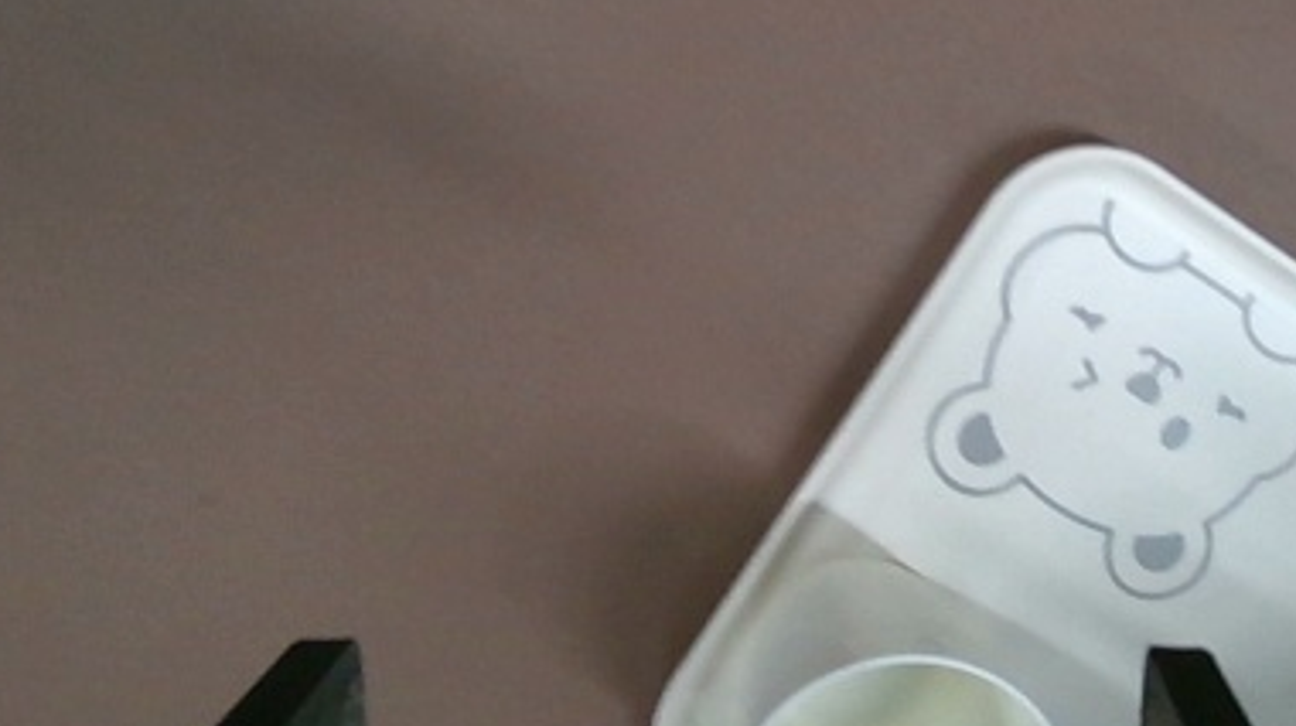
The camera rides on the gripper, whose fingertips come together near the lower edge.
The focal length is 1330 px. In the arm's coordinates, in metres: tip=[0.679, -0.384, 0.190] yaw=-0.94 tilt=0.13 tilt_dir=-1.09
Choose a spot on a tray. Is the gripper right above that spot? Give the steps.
Tray: pixel (1134, 434)
Going straight down, the gripper lands at: (703, 375)
Gap right in the picture ≈ 0.120 m
Gap up in the picture ≈ -0.023 m
Picture right, in the arm's axes = (cos(yaw), sin(yaw)) = (cos(-0.94), sin(-0.94)) = (0.590, -0.808)
Picture up, in the arm's axes = (-sin(yaw), cos(yaw)) = (0.808, 0.590)
Move = gap right × picture right + gap up × picture up = 0.120 × (0.590, -0.808) + (-0.023) × (0.808, 0.590) = (0.052, -0.111) m
New position = tip + move = (0.679, -0.384) + (0.052, -0.111) = (0.731, -0.495) m
Distance to move = √(0.052² + (-0.111)²) = 0.123 m
Lined up (within 0.02 m)? 0.123 ≥ 0.02, so no
